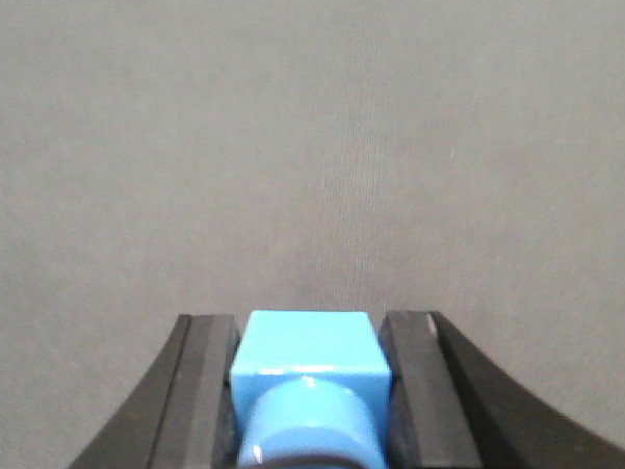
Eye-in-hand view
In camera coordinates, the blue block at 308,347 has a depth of 0.100 m.
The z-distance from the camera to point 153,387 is 0.090 m.
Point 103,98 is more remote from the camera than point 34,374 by 0.136 m.
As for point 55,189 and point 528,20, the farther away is point 528,20.
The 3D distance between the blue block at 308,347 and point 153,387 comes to 0.029 m.
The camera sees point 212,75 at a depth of 0.491 m.
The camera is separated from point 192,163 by 0.432 m.
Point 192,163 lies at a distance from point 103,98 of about 0.122 m.
